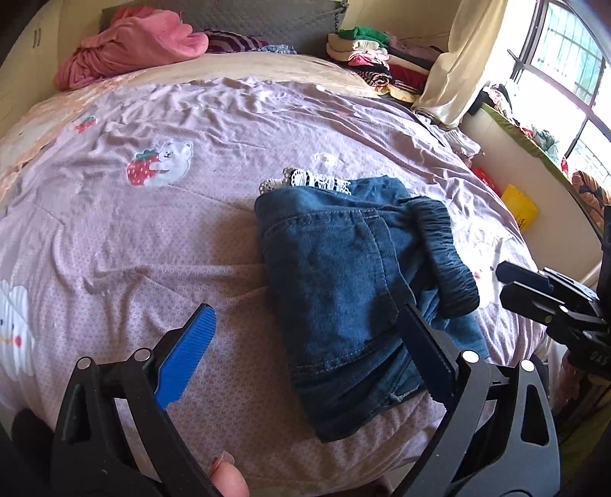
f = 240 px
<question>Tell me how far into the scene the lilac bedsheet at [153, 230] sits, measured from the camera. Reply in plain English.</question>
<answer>The lilac bedsheet at [153, 230] sits 7.2 inches from the camera.</answer>
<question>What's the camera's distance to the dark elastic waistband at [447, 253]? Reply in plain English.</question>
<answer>The depth at the dark elastic waistband at [447, 253] is 6.0 inches.</answer>
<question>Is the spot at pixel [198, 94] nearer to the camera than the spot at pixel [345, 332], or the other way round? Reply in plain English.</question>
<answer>Measured from the camera, the closer of the spot at pixel [345, 332] and the spot at pixel [198, 94] is the spot at pixel [345, 332].</answer>
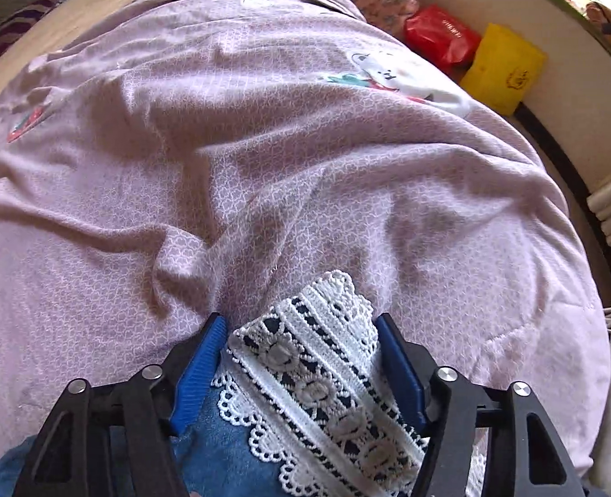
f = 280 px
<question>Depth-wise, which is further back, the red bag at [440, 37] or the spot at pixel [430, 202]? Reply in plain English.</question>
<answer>Of the red bag at [440, 37] and the spot at pixel [430, 202], the more distant from the viewpoint is the red bag at [440, 37].</answer>
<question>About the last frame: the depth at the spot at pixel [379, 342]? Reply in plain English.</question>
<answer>In camera coordinates, the spot at pixel [379, 342] has a depth of 3.5 inches.</answer>
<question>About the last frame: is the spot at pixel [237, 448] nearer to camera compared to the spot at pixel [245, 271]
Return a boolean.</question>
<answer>true</answer>
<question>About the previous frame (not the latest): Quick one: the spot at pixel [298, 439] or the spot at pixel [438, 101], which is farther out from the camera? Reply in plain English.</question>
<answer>Between the spot at pixel [298, 439] and the spot at pixel [438, 101], the one that lies farther from the camera is the spot at pixel [438, 101].</answer>
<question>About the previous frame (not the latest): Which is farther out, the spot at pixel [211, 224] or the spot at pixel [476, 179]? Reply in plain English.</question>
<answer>Of the spot at pixel [211, 224] and the spot at pixel [476, 179], the one with the larger depth is the spot at pixel [476, 179].</answer>
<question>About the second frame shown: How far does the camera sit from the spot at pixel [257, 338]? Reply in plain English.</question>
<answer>The distance from the camera to the spot at pixel [257, 338] comes out to 3.3 inches.</answer>
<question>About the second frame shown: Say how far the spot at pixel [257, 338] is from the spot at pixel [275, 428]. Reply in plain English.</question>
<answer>The distance separating the spot at pixel [257, 338] and the spot at pixel [275, 428] is roughly 1.2 inches.</answer>
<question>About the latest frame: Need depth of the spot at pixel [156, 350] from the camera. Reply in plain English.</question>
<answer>The spot at pixel [156, 350] is at a depth of 3.6 inches.</answer>
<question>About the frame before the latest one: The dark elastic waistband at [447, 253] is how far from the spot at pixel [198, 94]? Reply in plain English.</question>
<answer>The distance from the spot at pixel [198, 94] to the dark elastic waistband at [447, 253] is 21.4 inches.</answer>
